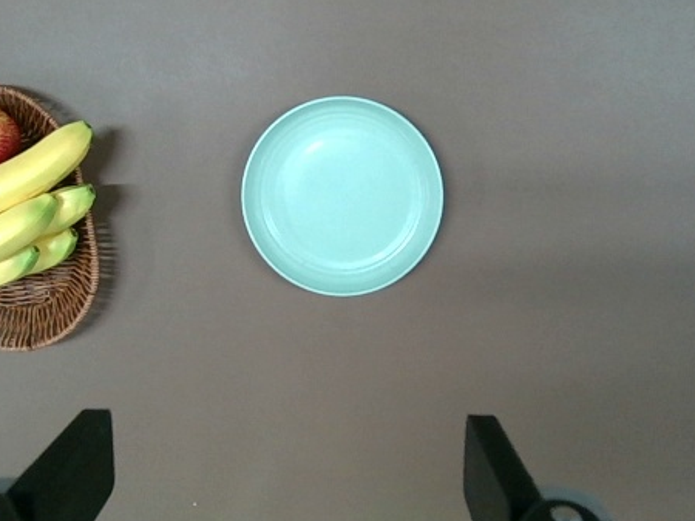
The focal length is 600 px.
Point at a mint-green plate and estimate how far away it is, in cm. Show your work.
Position in the image: (342, 189)
Edges: (241, 196), (442, 196)
Size in the image = 442 − 241 = 201 px
Actual size ≈ 19.8 cm
Distance from the camera = focal length × actual size / size in the image = 600 × 19.8 / 201 = 59.1 cm
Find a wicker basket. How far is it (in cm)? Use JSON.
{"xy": [22, 316], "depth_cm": 64.1}
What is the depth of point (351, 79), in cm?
59.3
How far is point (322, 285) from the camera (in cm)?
61.0
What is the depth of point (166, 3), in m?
0.589
